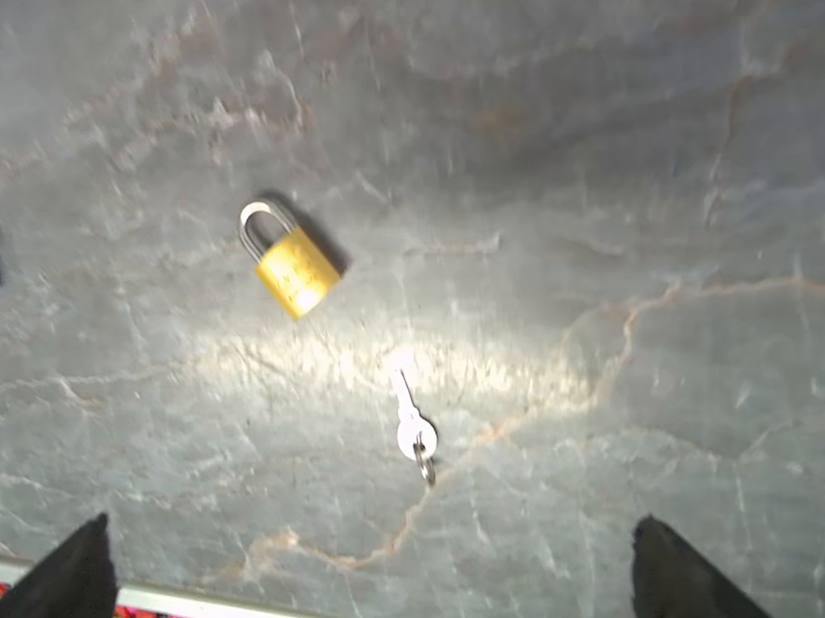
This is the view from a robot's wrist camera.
**Question:** Compared with 4.5 cm, is the gold padlock narrower?
**Answer:** Yes.

**Question:** How far should the gold padlock at pixel 295,269 move left/right, up/down and forward/back, in the camera's frame, to reach where the small silver key at pixel 415,432 is? Give it in cm.
**Answer:** Right 4.4 cm; down 5.9 cm; forward 1.3 cm.

